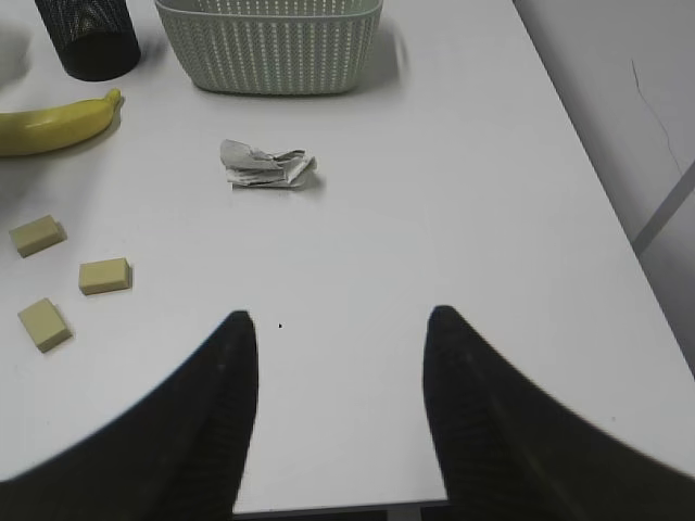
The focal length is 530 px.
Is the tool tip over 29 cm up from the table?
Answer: No.
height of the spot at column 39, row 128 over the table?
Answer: Approximately 2.3 cm.
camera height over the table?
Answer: Approximately 32.7 cm.
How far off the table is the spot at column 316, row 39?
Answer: Approximately 6.7 cm.
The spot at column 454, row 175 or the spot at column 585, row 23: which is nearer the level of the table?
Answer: The spot at column 454, row 175.
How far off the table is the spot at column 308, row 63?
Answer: Approximately 4.2 cm.
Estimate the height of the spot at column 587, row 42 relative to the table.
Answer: Approximately 3.6 cm.
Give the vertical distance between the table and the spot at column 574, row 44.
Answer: Approximately 2.2 cm.
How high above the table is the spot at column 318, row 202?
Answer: Approximately 0.0 cm.
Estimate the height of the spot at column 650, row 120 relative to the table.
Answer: Approximately 4.0 cm.
